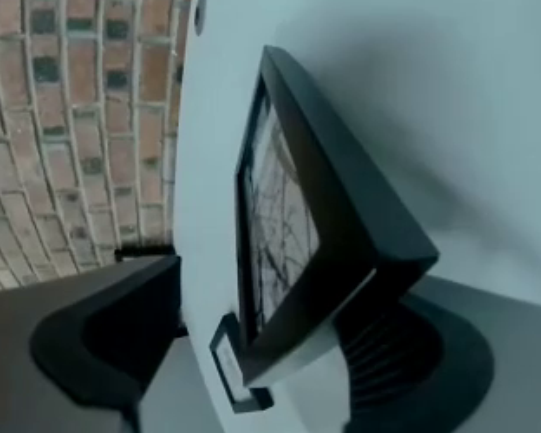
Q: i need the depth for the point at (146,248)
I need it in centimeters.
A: 63.2 centimeters
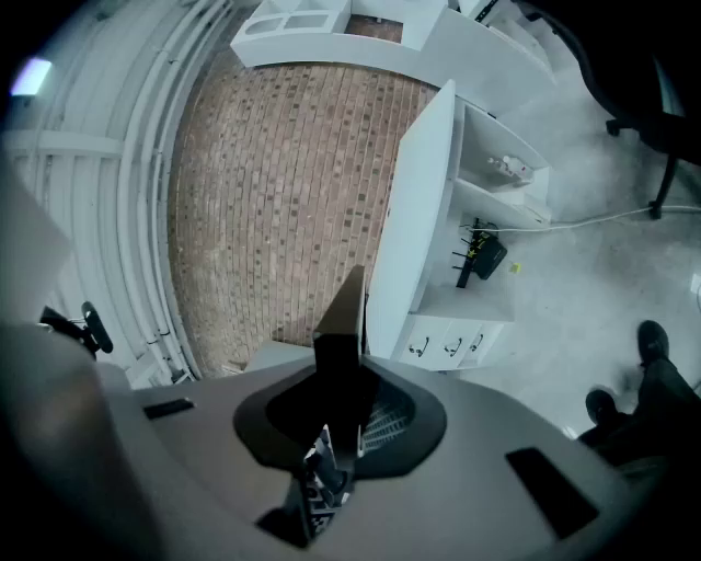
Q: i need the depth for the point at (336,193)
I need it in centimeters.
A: 48.1 centimeters
